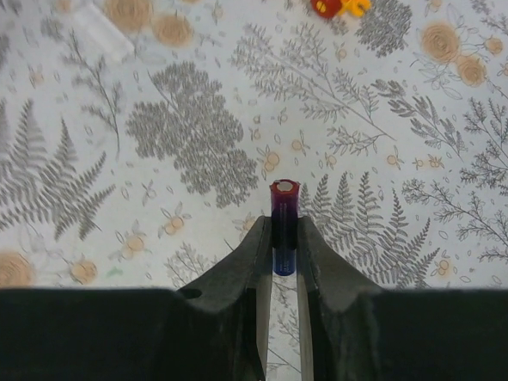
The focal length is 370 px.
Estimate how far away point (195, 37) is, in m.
0.322
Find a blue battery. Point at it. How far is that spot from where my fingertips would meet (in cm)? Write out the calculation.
Where the fingertips would meet: pixel (284, 224), depth ~ 14.9 cm
Blue battery: pixel (284, 187), depth ~ 13.4 cm
Ahead = object depth - fingertip depth = 13.4 - 14.9 = -1.5 cm
Right of the fingertips ~ 0.0 cm
Down from the fingertips ~ -1.5 cm
Total distance = sqrt(ahead**2 + right**2 + down**2) = sqrt((-1.5)**2 + 0.0**2 + (-1.5)**2) = 2.1 cm
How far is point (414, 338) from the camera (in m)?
0.031
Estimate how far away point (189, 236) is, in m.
0.305
